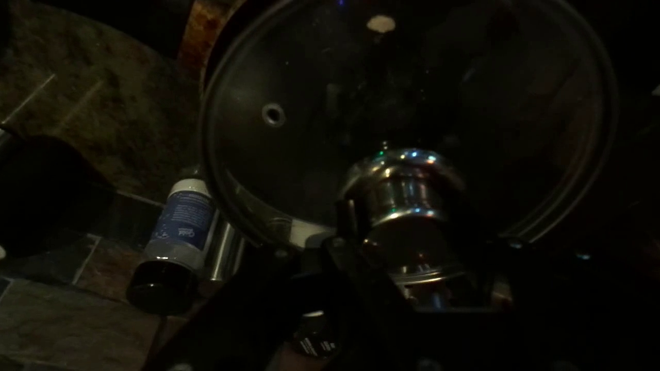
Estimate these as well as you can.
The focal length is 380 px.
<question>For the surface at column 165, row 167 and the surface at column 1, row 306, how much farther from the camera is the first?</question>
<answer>7.4cm</answer>
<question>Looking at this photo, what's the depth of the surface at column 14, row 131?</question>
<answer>29.2cm</answer>
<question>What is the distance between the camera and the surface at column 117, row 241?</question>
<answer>31.2cm</answer>
